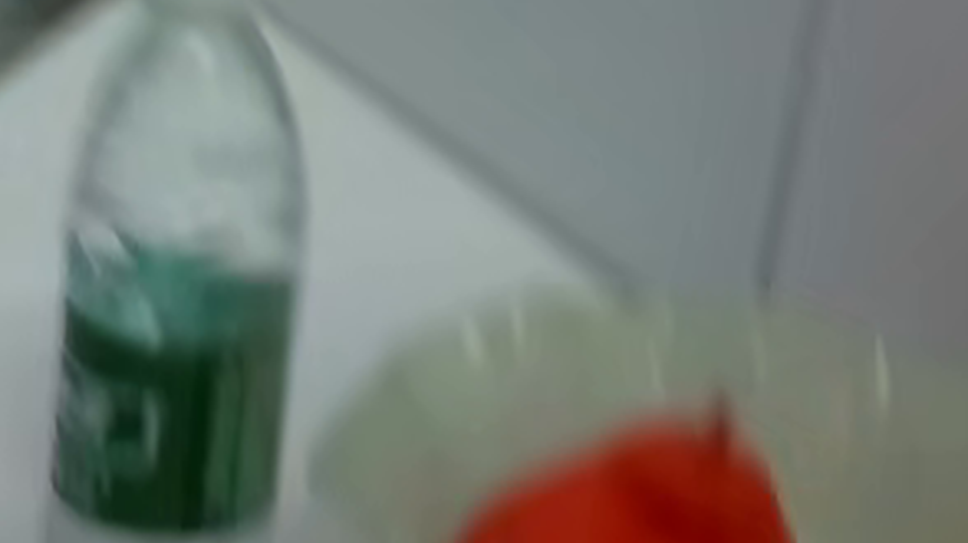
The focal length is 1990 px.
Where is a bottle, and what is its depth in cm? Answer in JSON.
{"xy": [189, 185], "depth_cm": 47.1}
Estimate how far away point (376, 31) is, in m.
0.880
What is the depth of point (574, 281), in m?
0.732
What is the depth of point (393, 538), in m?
0.476
